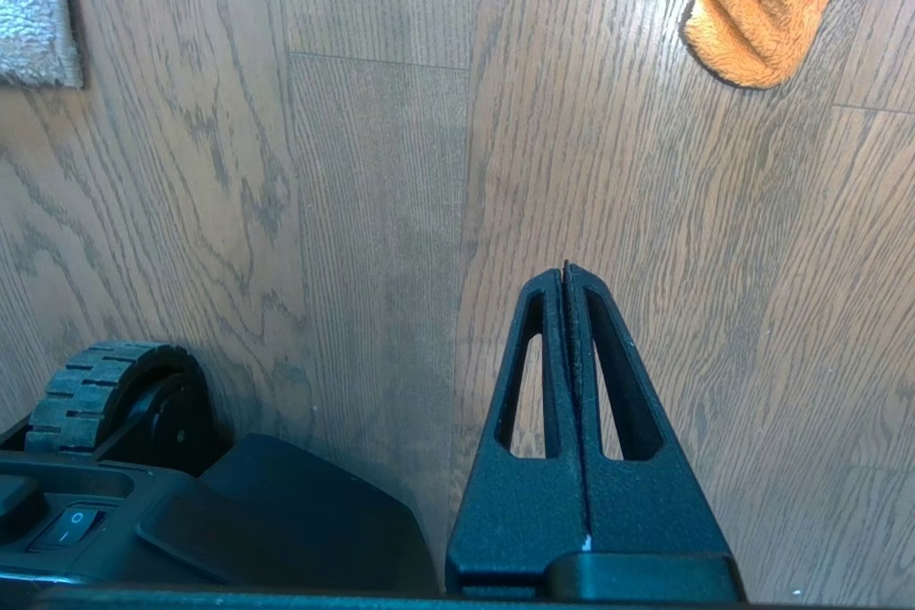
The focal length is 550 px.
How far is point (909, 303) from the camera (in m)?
0.440
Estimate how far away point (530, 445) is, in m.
0.514
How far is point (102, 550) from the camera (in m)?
0.278
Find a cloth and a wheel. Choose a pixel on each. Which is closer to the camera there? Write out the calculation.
Cloth: pixel (748, 35), depth: about 32.8 cm
Wheel: pixel (104, 378), depth: about 39.6 cm
Compare the depths: 32.8 < 39.6
Closer to the camera: cloth
